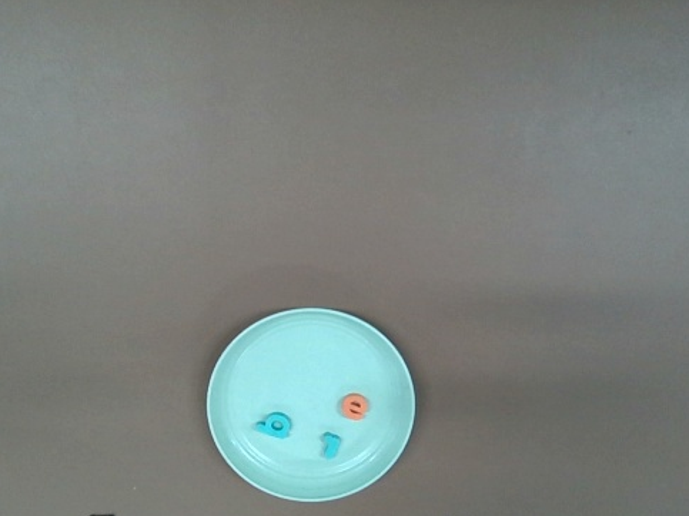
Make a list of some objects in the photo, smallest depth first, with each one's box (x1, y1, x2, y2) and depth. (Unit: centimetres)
- turquoise plate: [207, 308, 415, 502]; 54.6 cm
- blue plastic letter: [255, 412, 291, 439]; 54.9 cm
- blue plastic letter: [322, 432, 341, 459]; 55.2 cm

